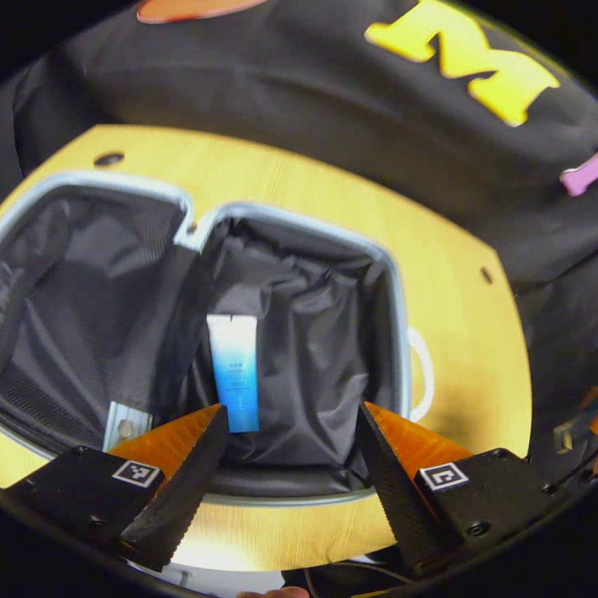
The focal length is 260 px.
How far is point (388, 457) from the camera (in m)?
0.087
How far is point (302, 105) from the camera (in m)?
0.318
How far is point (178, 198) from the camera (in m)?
0.228
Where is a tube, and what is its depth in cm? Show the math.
Location: (234, 370)
Endpoints: (214, 373), (257, 373)
Size in the image = 257 - 214 = 43 px
Actual size ≈ 3.8 cm
Depth = focal length · actual size / size in the image = 260 · 3.8 / 43 = 23.0 cm
